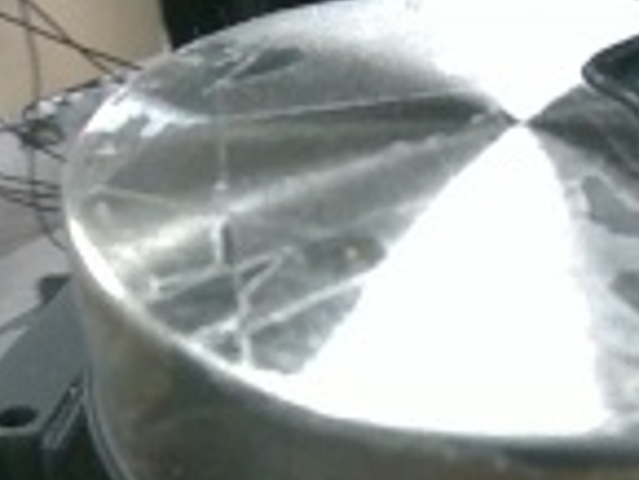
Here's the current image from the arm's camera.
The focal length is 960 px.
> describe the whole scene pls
A round silver metal piece fills most of the frame, its flat top marked with light streaks and bright wedge-shaped reflections. A dark grey part with a hole in it sits at the lower left, and thin dark wires run in front of a pale background at the upper left. Part of a black object pokes in at the right edge.
> From the camera's point of view, is point <531, 407> or point <63, 6> farther away?
Point <63, 6>, it's more distant.
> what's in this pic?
A blurry close-up of a round, shiny metal object with a scratched or smeared top and strong glare across it.
